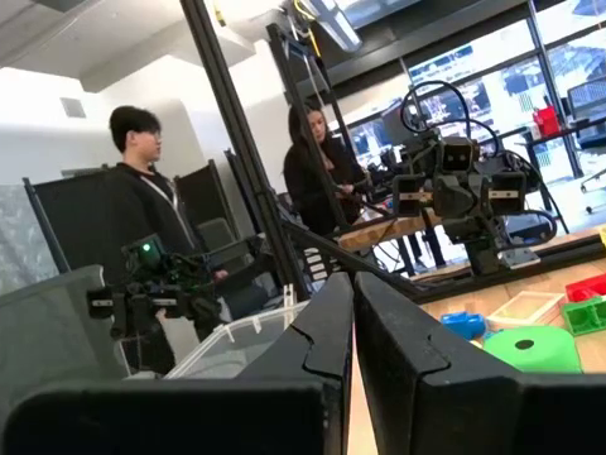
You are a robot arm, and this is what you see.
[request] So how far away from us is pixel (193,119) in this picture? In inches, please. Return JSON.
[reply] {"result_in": 152.0}
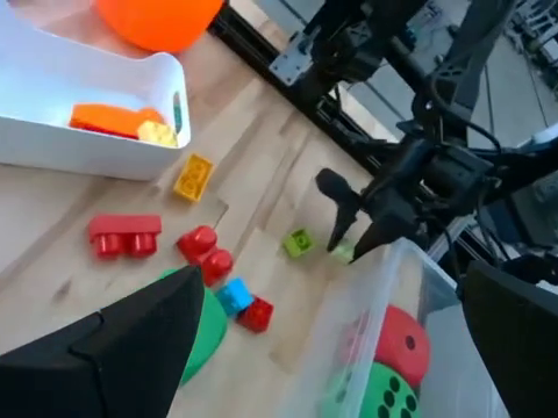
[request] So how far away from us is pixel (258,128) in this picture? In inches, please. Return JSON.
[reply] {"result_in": 23.7}
